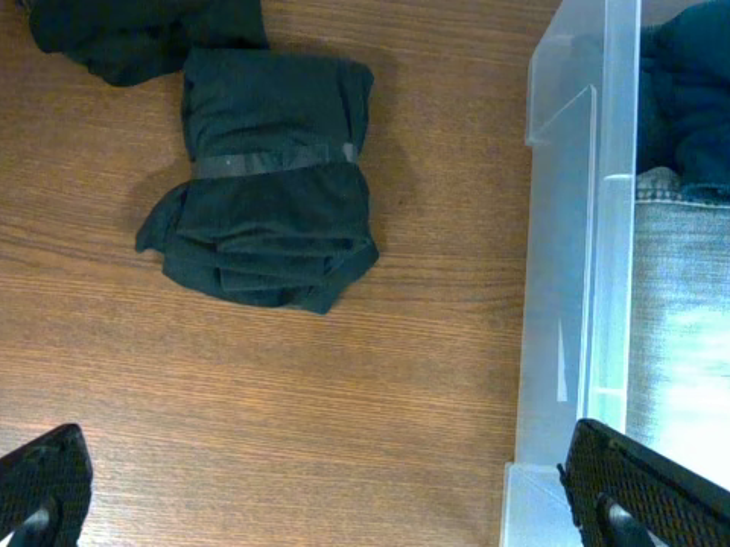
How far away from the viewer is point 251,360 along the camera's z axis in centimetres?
31.2

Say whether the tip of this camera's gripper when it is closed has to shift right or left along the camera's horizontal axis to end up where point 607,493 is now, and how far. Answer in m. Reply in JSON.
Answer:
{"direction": "right", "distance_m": 0.048}

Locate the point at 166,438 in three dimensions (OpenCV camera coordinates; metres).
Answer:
(-0.126, 0.105, 0.304)

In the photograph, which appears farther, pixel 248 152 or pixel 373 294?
pixel 373 294

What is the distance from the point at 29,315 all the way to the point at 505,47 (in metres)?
0.365

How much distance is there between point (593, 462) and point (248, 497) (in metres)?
0.266

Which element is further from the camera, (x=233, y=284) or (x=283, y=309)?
(x=283, y=309)

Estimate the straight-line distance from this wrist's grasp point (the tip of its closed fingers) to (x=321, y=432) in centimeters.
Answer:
22.7

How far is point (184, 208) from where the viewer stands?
0.287 metres

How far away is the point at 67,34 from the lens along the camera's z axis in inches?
10.93

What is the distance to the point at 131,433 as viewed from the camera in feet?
0.992

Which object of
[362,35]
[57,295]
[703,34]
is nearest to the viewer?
[703,34]

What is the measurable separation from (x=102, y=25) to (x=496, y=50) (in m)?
0.252

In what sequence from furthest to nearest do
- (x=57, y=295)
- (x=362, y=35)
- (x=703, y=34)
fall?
(x=362, y=35) → (x=57, y=295) → (x=703, y=34)

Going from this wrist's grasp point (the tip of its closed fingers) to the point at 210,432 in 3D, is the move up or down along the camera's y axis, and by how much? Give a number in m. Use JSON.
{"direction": "down", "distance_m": 0.067}

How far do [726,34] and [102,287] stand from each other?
0.393m

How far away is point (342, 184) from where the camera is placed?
0.927 ft

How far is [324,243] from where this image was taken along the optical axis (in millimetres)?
282

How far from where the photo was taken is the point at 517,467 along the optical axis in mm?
308

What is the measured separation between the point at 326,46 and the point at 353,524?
0.314 metres

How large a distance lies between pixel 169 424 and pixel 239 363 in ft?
0.191

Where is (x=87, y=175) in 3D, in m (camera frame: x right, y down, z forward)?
(-0.185, -0.065, 0.316)

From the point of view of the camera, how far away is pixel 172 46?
30.0cm

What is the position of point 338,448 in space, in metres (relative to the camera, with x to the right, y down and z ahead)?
(-0.017, 0.111, 0.310)

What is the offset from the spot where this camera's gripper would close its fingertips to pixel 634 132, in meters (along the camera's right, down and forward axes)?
(0.112, -0.089, 0.103)

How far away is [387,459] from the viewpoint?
312 millimetres
